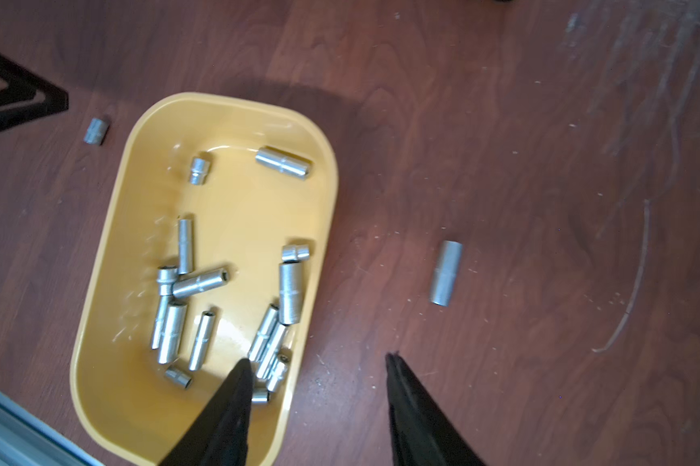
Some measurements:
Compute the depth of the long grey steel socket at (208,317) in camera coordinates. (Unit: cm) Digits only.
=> 23.8
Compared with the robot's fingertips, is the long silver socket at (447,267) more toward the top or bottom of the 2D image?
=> top
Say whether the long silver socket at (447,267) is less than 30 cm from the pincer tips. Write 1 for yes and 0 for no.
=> 1
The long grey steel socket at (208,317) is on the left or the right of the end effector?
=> left
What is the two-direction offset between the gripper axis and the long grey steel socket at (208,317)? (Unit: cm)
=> 10.5 to the left, 8.9 down
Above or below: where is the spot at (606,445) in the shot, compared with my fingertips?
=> below
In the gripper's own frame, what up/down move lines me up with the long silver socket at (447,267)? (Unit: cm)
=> 3.7 down
